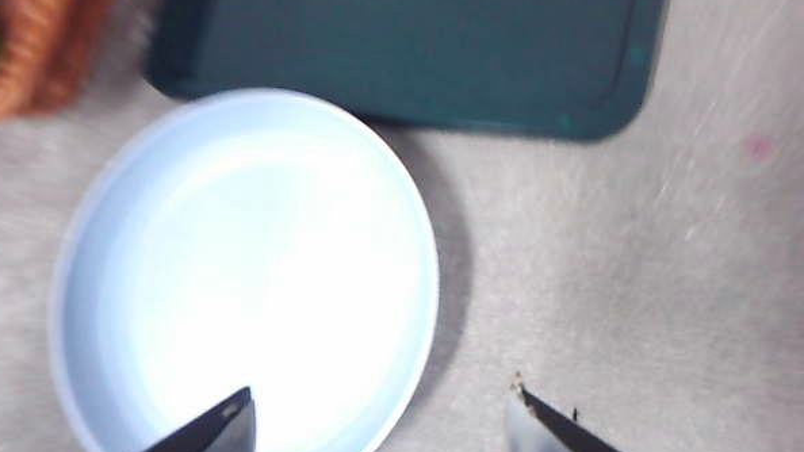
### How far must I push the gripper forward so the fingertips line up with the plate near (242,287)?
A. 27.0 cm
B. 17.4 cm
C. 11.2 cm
B. 17.4 cm

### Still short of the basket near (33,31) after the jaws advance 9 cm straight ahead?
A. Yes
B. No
A. Yes

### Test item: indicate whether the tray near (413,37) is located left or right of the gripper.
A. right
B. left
A. right

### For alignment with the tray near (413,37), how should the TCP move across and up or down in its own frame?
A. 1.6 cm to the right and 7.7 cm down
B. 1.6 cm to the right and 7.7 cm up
B. 1.6 cm to the right and 7.7 cm up

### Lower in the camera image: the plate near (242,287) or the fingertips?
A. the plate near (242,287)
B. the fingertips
B. the fingertips

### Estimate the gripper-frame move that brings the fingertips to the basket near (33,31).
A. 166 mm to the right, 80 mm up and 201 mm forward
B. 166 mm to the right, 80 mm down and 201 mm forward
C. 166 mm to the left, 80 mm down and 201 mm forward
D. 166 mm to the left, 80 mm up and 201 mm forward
D. 166 mm to the left, 80 mm up and 201 mm forward

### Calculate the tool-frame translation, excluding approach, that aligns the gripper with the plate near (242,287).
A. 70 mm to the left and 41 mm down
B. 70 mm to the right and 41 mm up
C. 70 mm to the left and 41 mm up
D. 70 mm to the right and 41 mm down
A. 70 mm to the left and 41 mm down

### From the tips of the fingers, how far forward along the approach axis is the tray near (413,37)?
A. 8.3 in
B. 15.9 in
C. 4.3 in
A. 8.3 in

